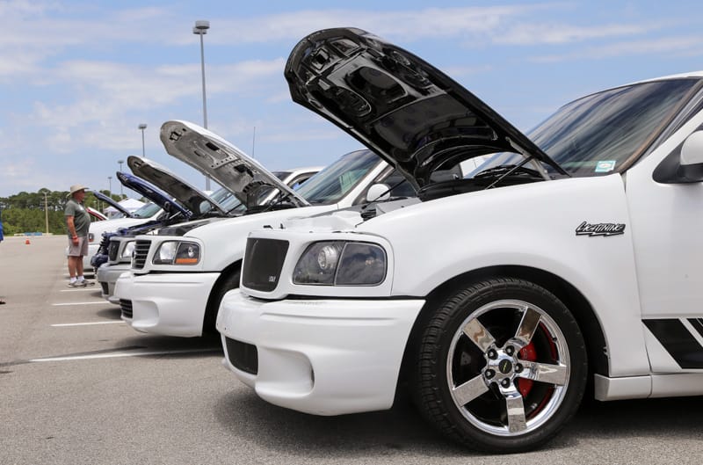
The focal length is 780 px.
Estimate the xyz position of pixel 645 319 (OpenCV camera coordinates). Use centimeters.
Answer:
(133, 39, 351)

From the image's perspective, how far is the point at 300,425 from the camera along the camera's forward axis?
3996 millimetres

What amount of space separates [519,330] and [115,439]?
2040 millimetres

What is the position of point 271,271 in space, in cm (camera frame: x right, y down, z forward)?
(-38, 18, 372)

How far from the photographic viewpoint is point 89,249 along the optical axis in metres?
14.4

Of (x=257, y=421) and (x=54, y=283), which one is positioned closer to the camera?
(x=257, y=421)

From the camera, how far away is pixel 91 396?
4.81m

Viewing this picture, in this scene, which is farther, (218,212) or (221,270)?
(218,212)

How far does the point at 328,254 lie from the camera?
3475mm

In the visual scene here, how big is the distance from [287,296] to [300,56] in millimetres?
1377

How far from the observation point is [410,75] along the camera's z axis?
3811 mm

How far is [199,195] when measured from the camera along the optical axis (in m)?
8.16

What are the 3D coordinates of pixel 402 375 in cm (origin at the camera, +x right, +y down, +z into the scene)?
(23, 64, 348)

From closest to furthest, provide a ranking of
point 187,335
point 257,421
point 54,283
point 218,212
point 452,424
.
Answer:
1. point 452,424
2. point 257,421
3. point 187,335
4. point 218,212
5. point 54,283

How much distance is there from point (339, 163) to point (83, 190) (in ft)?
22.6

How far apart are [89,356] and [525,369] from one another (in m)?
4.08

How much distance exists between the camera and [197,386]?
16.5 ft

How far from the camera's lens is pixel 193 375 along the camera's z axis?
5387mm

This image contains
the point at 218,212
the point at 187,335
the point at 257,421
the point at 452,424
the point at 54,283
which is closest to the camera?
the point at 452,424

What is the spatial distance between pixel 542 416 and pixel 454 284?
72 centimetres

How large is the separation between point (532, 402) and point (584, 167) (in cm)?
119

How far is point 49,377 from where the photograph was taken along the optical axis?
17.9ft

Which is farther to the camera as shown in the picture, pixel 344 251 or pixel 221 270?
pixel 221 270
